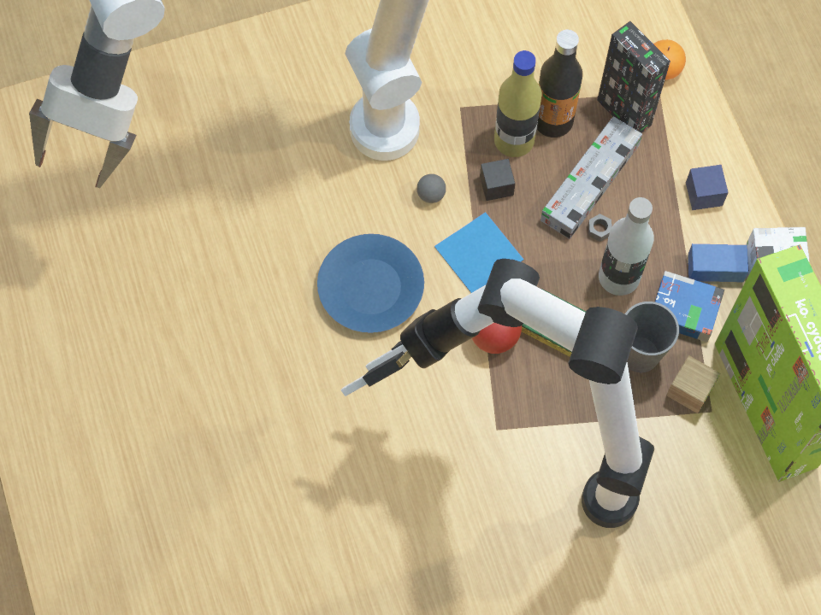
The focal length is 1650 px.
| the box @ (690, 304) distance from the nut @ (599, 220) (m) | 0.18 |
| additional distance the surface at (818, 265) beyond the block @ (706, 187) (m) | 0.81 |
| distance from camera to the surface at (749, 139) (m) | 3.27 |
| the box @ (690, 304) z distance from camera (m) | 2.31 |
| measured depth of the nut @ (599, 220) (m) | 2.38 |
